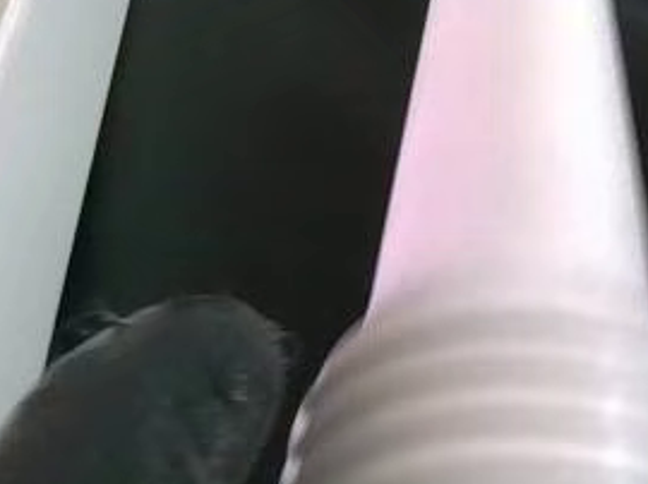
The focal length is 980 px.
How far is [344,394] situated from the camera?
0.307ft

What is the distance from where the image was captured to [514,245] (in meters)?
0.10

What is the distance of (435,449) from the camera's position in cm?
8.0

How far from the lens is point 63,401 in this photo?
7.3 centimetres

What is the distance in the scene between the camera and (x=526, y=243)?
0.338 ft

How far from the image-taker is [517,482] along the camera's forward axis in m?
0.07

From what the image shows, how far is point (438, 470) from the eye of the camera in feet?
0.26

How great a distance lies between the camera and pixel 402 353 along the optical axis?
90mm
